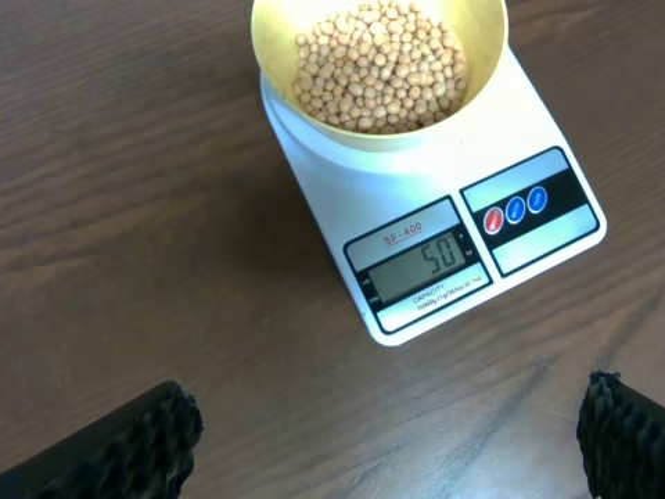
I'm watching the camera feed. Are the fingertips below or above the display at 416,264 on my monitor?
Below

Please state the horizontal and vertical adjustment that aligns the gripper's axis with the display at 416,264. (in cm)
Right by 1.4 centimetres, down by 4.4 centimetres

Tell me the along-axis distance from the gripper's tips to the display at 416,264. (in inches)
Roughly 5.9 inches

